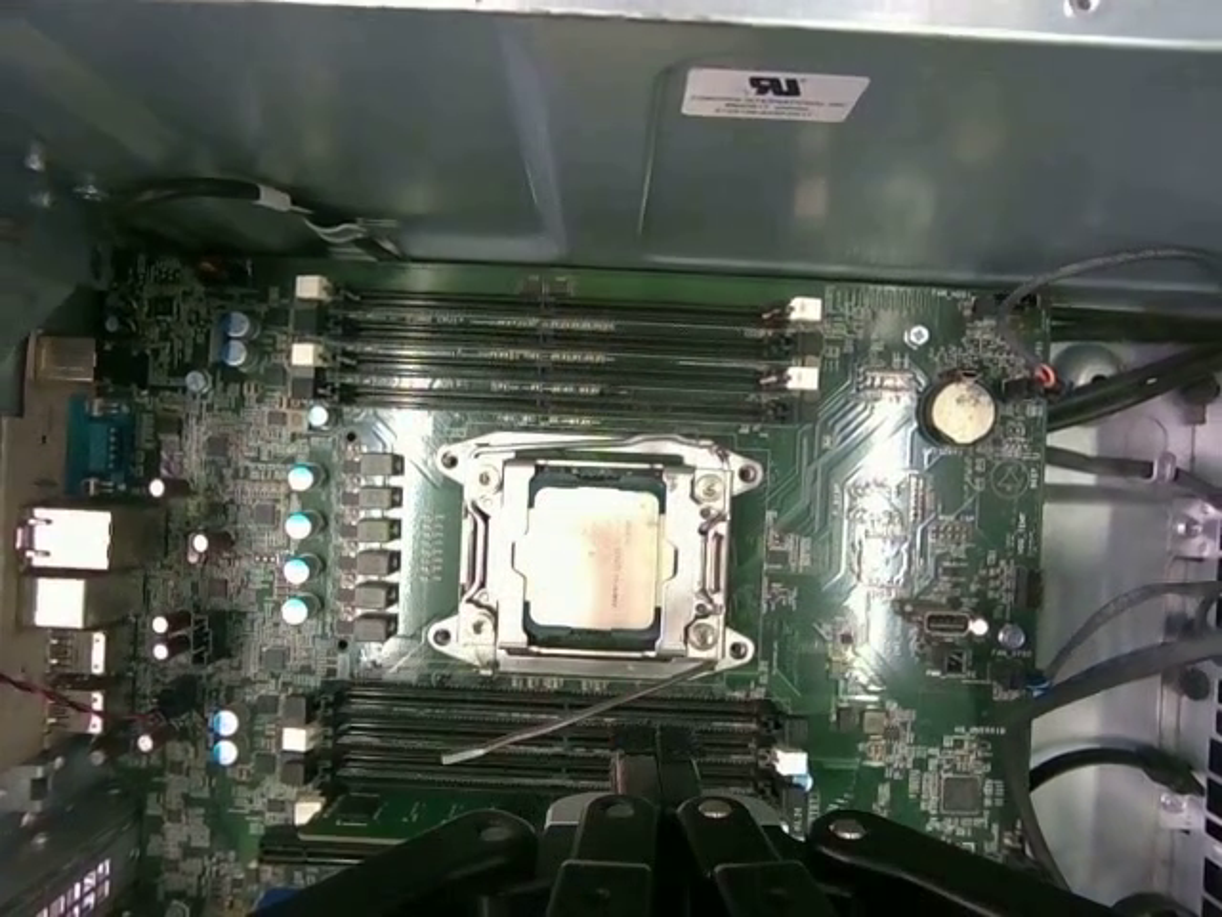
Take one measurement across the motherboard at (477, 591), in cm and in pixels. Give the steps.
Real size: about 29.0 cm
Edges: (143, 583), (1038, 605)
Size in the image = sqrt((1038 - 143)^2 + (605 - 583)^2) = 895 px
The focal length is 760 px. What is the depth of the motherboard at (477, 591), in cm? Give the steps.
Depth = focal length * real size / size in the image = 760 * 29.0 / 895 = 24.6 cm
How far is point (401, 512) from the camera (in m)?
0.245
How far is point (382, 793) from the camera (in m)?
0.241
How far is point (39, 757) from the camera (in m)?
0.223
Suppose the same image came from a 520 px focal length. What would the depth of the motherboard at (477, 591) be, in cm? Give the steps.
Depth = focal length * real size / size in the image = 520 * 29.0 / 895 = 16.8 cm
